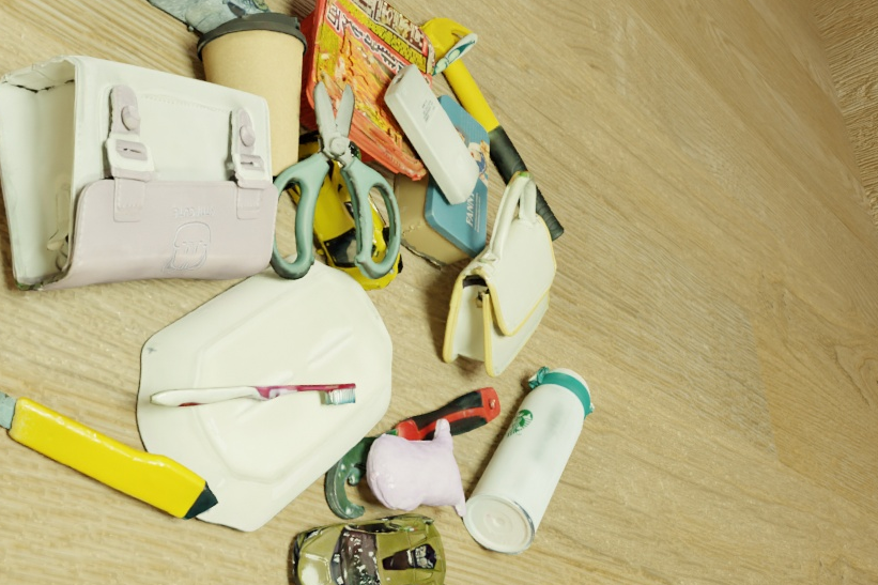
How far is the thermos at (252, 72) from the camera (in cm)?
81.4
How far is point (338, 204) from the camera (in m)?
0.84
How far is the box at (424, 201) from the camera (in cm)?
100.5
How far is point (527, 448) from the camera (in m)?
0.92
